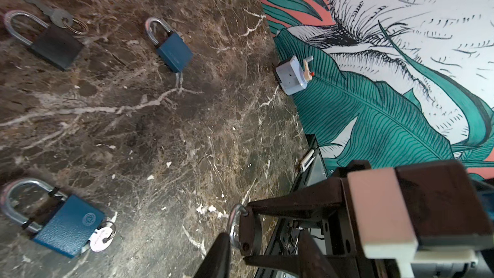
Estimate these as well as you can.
Operator: If the small key located at (59, 17) and the open-shackle blue padlock located at (175, 52) were packed into a tray keeping their left-to-right order from the photo, which end would the open-shackle blue padlock located at (175, 52) go in, left or right?
Robot: Right.
Operator: After rotating the picture a whole turn, is the steel shackle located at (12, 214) on the left or right of the open-shackle blue padlock located at (175, 52)?
Robot: Left.
Operator: Someone facing the camera is told to glance toward the small key located at (59, 17). With 12 o'clock straight ahead, should they glance nearer 3 o'clock or 9 o'clock?
Robot: 3 o'clock.
Operator: Would a student be correct in claiming the camera is closer to the black padlock located at (55, 46) than to the open-shackle blue padlock located at (175, 52)?
Robot: Yes.
Operator: To protect a centred gripper from the black padlock located at (55, 46), on which side should a bumper pad go, right or left?
Robot: Left.
